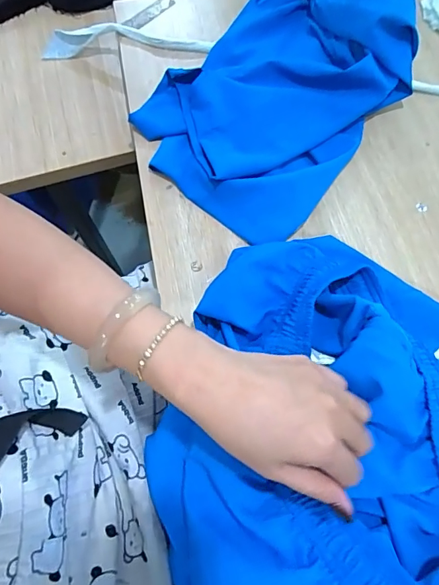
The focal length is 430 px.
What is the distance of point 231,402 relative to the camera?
276mm

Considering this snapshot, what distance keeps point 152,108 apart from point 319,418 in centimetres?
40.0

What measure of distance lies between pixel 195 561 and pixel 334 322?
0.714ft

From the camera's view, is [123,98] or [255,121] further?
[123,98]

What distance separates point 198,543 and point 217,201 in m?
0.302

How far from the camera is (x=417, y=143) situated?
489mm

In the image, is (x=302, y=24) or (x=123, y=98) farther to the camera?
(x=123, y=98)

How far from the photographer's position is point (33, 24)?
0.613m

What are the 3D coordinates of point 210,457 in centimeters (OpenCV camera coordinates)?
(-0.7, 12.4, 34.8)

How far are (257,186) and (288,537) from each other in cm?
30.5

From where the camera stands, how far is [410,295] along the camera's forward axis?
0.415m

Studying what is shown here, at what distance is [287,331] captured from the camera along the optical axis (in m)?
0.384

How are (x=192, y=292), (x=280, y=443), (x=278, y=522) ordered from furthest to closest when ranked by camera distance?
1. (x=192, y=292)
2. (x=278, y=522)
3. (x=280, y=443)

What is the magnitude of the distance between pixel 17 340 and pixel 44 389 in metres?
0.053

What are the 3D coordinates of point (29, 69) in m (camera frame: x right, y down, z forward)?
(-0.266, -0.312, 0.564)

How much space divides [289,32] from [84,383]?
0.483m

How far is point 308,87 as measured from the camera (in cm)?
47.1

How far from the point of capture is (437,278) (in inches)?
17.28

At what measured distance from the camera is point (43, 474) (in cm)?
35.2

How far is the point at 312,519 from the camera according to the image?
0.343m

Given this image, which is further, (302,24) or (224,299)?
(302,24)

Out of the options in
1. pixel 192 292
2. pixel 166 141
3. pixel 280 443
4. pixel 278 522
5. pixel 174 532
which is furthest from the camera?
pixel 166 141

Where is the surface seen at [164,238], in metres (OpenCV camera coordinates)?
(-0.059, -0.060, 0.457)
